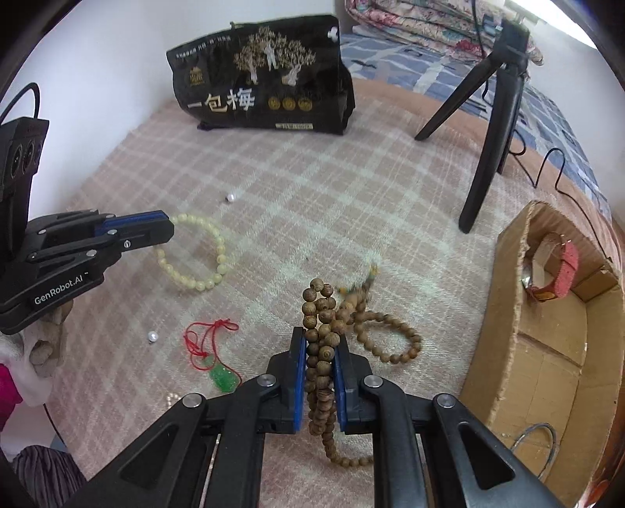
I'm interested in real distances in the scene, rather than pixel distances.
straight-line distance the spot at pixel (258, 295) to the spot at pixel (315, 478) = 14cm
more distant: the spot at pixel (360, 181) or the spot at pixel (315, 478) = the spot at pixel (360, 181)
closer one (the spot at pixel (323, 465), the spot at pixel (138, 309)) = the spot at pixel (323, 465)
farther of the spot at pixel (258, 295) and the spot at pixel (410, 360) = the spot at pixel (258, 295)
